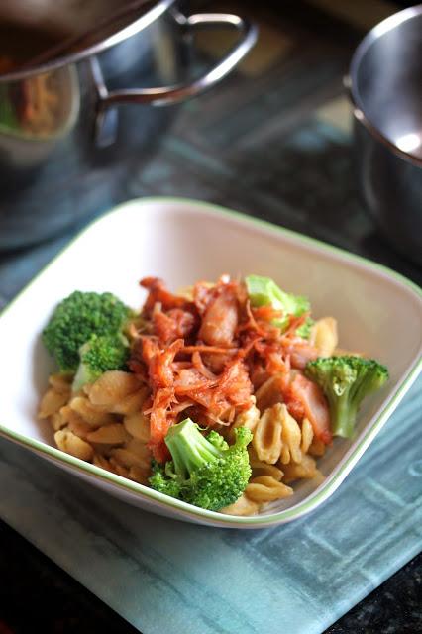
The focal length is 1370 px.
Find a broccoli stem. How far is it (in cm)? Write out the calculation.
Location: (189, 448)
Edge pixels: (177, 425), (198, 468)
Size in pixels = √((198 - 177)² + (468 - 425)²) = 48 px
Real size ≈ 2.1 cm
Distance = focal length · real size / size in pixels = 1370 · 2.1 / 48 = 59.9 cm
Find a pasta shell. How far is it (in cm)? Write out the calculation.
Location: (268, 435)
Edge pixels: (265, 462), (273, 405)
Size in pixels = √((273 - 265)² + (462 - 405)²) = 58 px
Real size ≈ 2.6 cm
Distance = focal length · real size / size in pixels = 1370 · 2.6 / 58 = 61.4 cm
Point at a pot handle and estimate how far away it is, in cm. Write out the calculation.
Location: (192, 86)
Edge pixels: (101, 108), (256, 29)
Size in pixels = √((256 - 101)² + (108 - 29)²) = 174 px
Real size ≈ 9.3 cm
Distance = focal length · real size / size in pixels = 1370 · 9.3 / 174 = 73.2 cm
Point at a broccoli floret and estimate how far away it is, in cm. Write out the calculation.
Location: (203, 467)
Edge pixels: (153, 468), (250, 467)
Size in pixels = √((250 - 153)² + (468 - 467)²) = 97 px
Real size ≈ 4.2 cm
Distance = focal length · real size / size in pixels = 1370 · 4.2 / 97 = 59.3 cm
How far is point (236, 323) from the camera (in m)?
0.65
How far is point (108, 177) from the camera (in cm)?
79.3
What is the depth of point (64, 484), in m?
0.67
